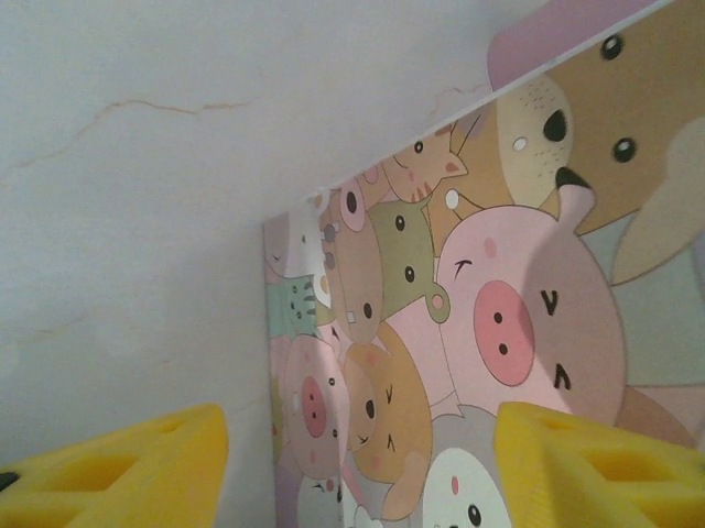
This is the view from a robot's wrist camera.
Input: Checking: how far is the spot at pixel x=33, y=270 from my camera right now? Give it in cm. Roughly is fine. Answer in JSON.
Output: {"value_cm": 18}
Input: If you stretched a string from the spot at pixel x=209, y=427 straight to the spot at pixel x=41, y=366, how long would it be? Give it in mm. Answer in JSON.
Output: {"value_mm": 143}
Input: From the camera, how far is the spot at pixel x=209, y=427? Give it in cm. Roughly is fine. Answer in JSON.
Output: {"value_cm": 8}
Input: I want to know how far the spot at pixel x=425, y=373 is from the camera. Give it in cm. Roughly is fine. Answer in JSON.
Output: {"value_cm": 15}
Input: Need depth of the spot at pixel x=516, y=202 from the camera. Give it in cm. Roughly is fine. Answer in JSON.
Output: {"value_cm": 12}
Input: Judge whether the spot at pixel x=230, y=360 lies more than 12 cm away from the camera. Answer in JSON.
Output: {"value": true}
